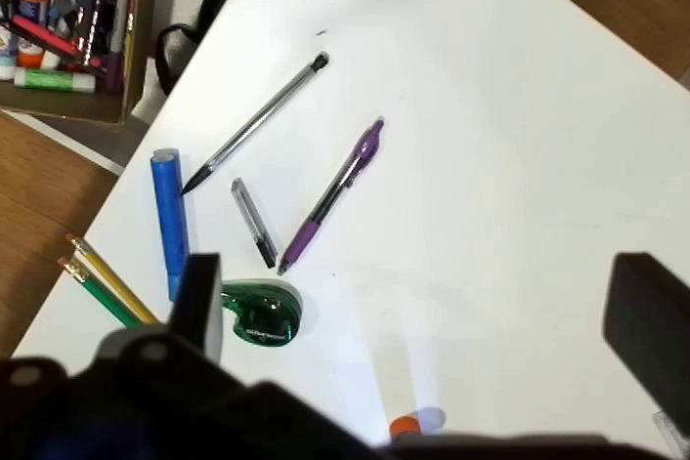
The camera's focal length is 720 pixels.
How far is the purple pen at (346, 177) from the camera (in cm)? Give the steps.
True size ≈ 13.7 cm
Endpoints: (281, 274), (383, 122)
Apparent size = √((383 - 281)² + (274 - 122)²) = 183 px
Depth = focal length · true size / apparent size = 720 · 13.7 / 183 = 53.9 cm
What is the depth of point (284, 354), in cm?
58.0
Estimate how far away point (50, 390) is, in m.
0.106
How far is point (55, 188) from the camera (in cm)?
135.4
